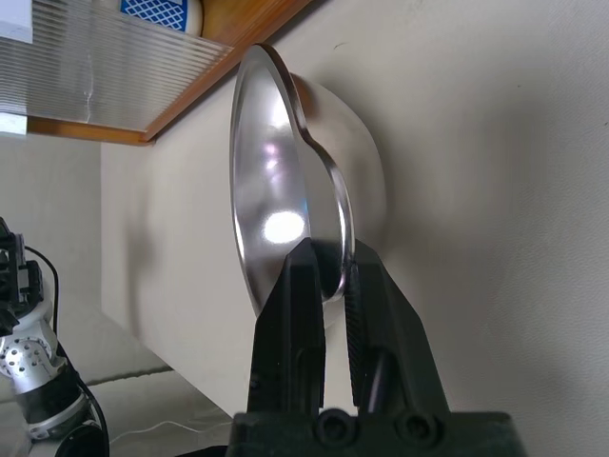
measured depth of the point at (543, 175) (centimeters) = 10.9
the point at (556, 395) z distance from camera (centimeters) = 10.7
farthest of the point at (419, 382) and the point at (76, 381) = point at (76, 381)
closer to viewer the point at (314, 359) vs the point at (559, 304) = point at (314, 359)
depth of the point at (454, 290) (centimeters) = 13.3
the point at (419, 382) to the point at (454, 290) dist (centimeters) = 7.5
